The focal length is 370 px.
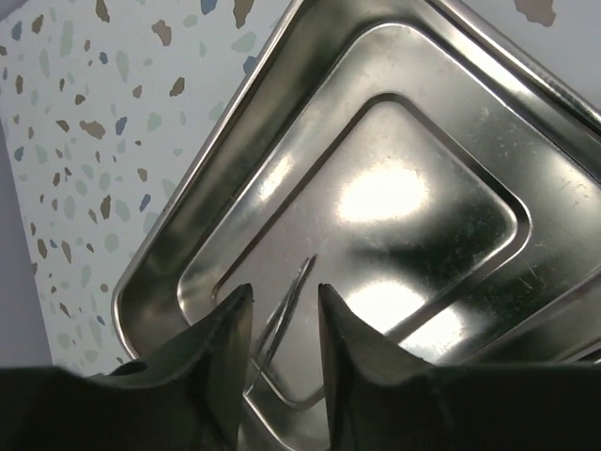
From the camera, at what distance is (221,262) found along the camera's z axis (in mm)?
232

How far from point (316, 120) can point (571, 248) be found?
12.6 centimetres

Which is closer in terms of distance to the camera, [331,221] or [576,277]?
[576,277]

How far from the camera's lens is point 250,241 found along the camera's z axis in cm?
21.9

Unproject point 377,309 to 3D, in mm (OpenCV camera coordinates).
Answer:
(36, 41, 187)

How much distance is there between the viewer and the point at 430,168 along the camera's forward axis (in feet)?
0.54

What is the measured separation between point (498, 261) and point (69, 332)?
14.35 inches

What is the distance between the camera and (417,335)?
17.9cm

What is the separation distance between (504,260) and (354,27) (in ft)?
0.40

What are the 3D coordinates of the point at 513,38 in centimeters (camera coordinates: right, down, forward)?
(8.2, -7.5, 14.3)

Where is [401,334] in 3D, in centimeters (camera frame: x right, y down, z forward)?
(4.7, 5.3, 18.3)

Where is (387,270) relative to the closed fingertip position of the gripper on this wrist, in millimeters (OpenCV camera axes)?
(48, -4, 33)

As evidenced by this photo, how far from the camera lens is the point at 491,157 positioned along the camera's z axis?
152 millimetres

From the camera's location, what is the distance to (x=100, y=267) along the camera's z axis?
0.981ft

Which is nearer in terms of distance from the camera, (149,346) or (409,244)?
(409,244)

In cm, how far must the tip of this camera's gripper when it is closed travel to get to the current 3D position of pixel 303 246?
5.6

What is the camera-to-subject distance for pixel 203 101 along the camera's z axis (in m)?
0.22

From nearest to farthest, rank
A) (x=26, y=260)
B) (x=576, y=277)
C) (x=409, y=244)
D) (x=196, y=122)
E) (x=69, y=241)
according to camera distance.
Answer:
(x=576, y=277) < (x=409, y=244) < (x=196, y=122) < (x=69, y=241) < (x=26, y=260)

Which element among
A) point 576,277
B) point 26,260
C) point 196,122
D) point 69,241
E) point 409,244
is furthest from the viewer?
point 26,260

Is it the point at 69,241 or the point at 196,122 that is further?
the point at 69,241

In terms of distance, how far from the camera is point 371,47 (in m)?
0.17

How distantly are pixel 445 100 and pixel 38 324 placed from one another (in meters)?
0.42

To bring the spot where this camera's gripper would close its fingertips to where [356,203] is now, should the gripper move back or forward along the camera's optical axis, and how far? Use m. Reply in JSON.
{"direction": "forward", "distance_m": 0.036}

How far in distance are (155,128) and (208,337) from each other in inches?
7.71

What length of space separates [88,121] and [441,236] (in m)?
0.27

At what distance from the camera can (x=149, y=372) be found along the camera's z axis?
2.64 inches

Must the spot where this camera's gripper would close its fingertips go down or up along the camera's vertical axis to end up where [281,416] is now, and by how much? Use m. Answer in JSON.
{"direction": "down", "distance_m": 0.094}
